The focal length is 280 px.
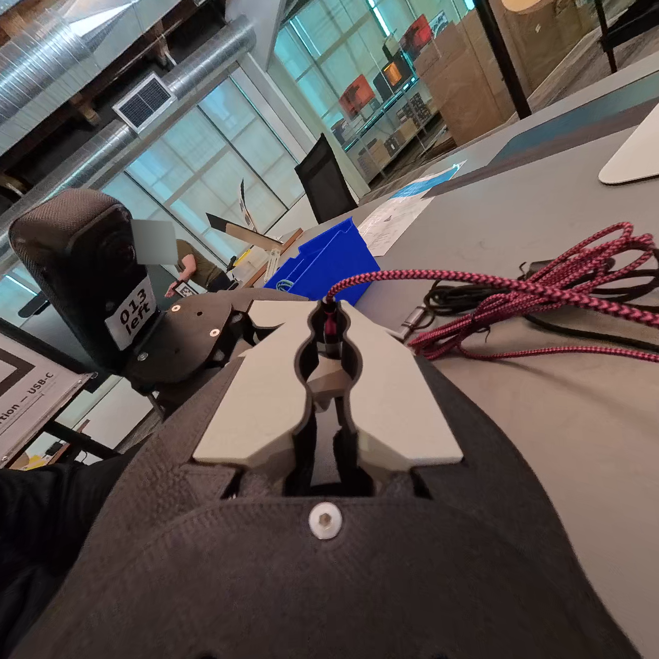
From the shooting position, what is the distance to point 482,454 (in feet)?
0.212

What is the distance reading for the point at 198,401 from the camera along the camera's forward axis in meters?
0.077

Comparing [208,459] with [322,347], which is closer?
[208,459]

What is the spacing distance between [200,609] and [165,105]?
494.0cm

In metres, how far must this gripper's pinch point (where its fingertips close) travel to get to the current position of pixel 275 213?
5.345

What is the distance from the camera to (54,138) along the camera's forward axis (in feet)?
11.160

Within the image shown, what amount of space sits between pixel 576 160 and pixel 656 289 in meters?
0.235

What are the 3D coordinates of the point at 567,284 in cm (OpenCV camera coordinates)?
(14.5, -2.8, 16.8)

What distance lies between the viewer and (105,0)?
2.197 m

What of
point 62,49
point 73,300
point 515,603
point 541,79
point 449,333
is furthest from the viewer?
point 541,79

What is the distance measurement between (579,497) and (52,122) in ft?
15.955

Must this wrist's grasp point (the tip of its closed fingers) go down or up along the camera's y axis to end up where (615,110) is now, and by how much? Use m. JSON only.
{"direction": "up", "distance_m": 0.245}

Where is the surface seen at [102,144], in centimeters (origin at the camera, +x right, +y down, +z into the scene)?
(-280.4, -227.9, 341.0)

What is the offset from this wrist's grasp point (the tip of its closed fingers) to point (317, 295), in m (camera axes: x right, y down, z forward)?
(-0.018, -0.036, 0.256)

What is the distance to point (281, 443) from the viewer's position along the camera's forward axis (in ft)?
0.220

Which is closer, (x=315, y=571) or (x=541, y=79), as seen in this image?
(x=315, y=571)

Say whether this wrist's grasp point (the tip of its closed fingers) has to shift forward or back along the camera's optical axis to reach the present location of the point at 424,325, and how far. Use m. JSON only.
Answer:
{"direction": "forward", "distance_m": 0.145}

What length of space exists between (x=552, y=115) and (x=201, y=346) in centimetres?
61.0

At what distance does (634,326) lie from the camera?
164 mm

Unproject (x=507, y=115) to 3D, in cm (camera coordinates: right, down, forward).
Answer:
(169.7, -203.7, 263.1)

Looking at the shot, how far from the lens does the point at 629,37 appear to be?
1.217m

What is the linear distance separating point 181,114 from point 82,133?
53.11 inches

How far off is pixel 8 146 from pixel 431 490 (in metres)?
3.912

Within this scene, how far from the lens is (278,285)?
567 millimetres

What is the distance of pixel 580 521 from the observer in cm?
12.5

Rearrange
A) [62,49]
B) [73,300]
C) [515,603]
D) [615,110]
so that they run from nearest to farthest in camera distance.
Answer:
[515,603] → [73,300] → [615,110] → [62,49]

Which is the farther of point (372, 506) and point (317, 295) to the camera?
point (317, 295)
